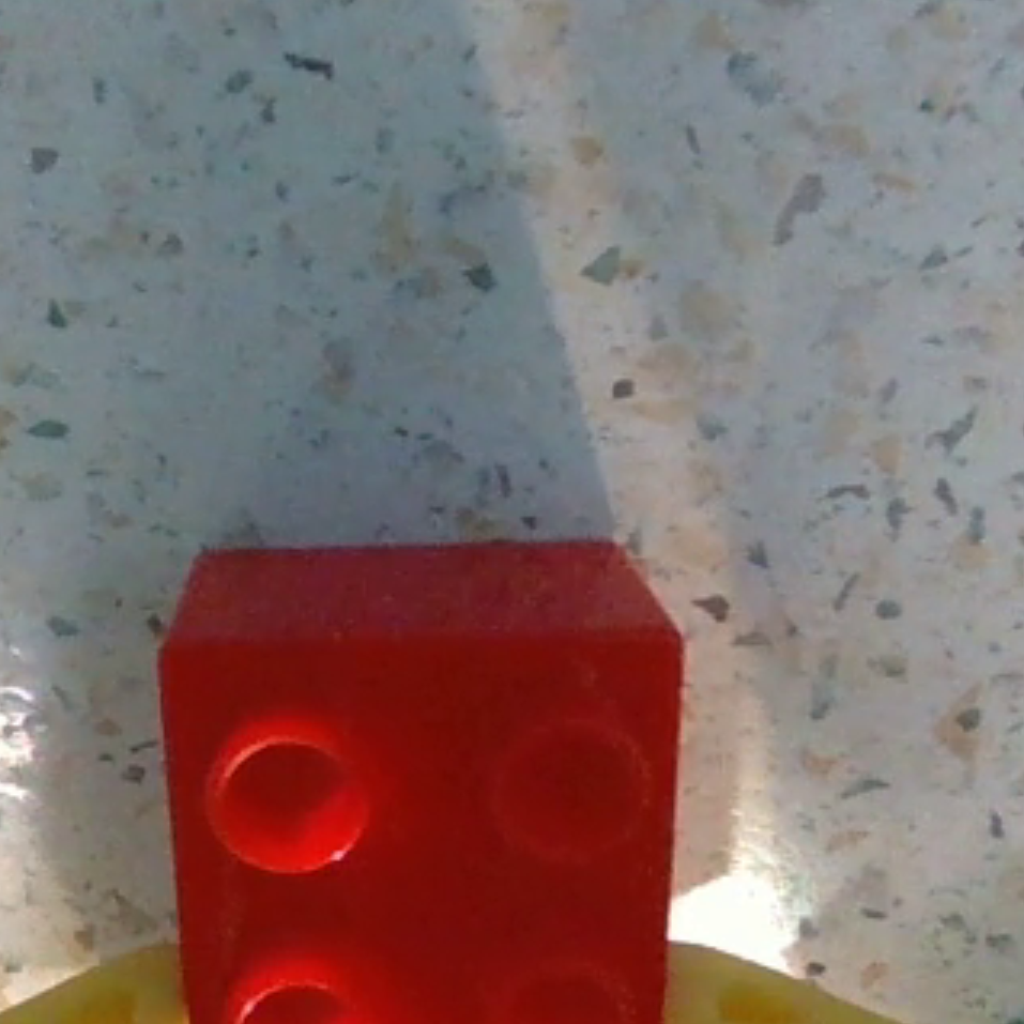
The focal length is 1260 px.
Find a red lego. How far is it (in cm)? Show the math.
Position in the image: (425, 736)
Edges: (181, 927), (666, 927)
Size in the image = 666 - 181 = 485 px
Physical size ≈ 3.0 cm
Depth = focal length * physical size / size in the image = 1260 * 3.0 / 485 = 7.8 cm
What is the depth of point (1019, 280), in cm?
8.9
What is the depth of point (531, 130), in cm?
8.4
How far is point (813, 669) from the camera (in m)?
0.097
